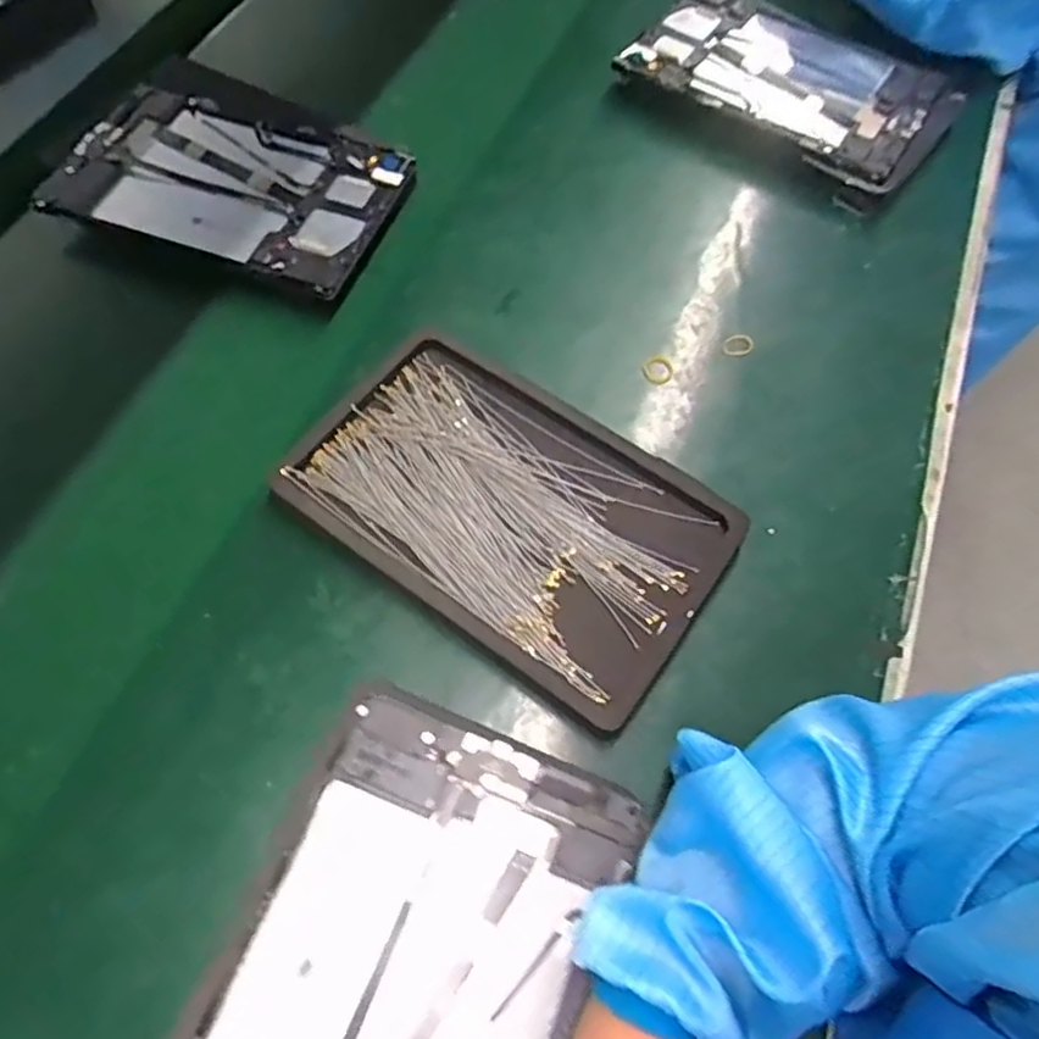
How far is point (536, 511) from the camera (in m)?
0.441
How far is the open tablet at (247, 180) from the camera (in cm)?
57.8
